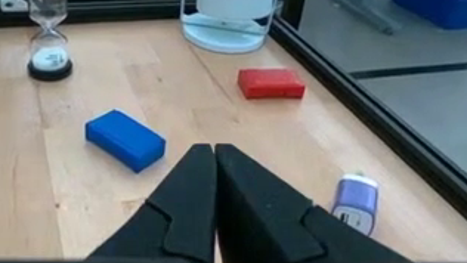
(1) With sorted(objs, key=lambda o: -o.x), would the blue block at (114, 132) appear before or after a detection at the image's centre column?
Solution: After
(2) Pulling the blue block at (114, 132) to centre it in the picture: is the trailing edge its right or left side?
Solution: Left
